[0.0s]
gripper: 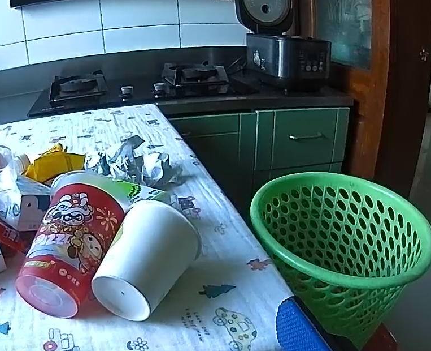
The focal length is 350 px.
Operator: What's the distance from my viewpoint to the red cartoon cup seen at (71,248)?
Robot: 24.9 centimeters
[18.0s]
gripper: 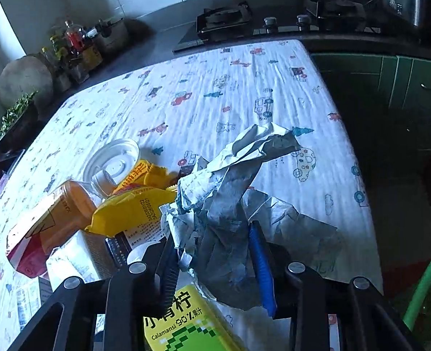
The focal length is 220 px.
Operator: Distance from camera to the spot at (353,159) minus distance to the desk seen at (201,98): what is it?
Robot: -14.7 centimeters
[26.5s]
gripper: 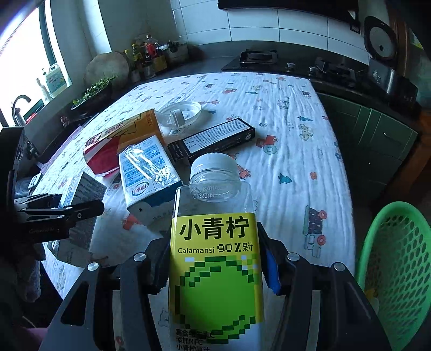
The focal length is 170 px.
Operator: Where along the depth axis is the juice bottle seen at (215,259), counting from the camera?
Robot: 8.0 centimeters
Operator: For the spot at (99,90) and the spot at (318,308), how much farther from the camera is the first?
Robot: 48.0 centimeters
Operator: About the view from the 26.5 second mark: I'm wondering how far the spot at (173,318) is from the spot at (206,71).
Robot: 82.1 centimeters
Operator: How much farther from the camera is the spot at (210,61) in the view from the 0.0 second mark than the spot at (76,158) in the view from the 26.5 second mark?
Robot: 116.6 centimeters
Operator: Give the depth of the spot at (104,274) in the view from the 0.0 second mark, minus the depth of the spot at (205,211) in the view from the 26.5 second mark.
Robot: 13.8 centimeters
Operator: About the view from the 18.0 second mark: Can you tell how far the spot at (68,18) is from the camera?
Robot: 79.8 centimeters
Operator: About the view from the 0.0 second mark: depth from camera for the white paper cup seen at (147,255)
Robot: 25.4 centimeters
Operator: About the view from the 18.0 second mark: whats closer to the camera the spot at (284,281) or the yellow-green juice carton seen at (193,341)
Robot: the spot at (284,281)
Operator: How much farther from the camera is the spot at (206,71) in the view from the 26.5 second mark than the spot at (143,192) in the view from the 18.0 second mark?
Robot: 44.7 centimeters
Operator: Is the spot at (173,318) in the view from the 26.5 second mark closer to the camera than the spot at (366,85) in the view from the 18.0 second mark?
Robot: yep
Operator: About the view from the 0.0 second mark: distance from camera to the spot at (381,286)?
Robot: 32.8 centimeters
